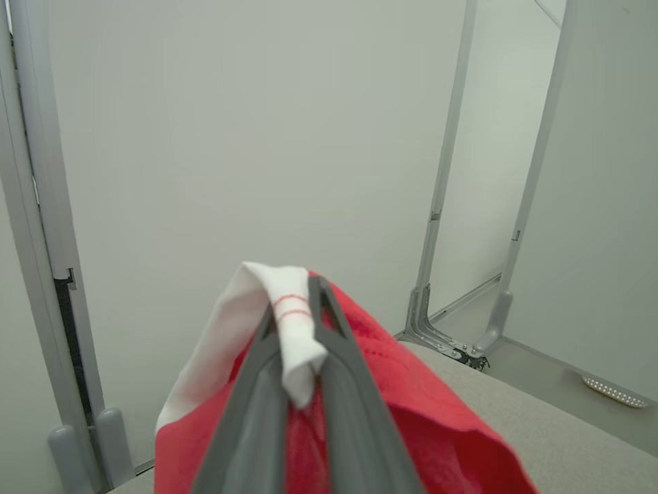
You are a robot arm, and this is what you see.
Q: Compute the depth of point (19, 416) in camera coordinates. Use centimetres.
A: 44.4 centimetres.
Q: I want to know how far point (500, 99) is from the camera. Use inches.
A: 48.8 inches.
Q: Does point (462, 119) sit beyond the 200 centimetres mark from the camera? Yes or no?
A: No.
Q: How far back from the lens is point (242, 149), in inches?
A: 23.7 inches.
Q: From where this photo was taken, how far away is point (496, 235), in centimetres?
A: 160.6 centimetres.
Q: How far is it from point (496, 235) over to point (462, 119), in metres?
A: 0.710 metres.
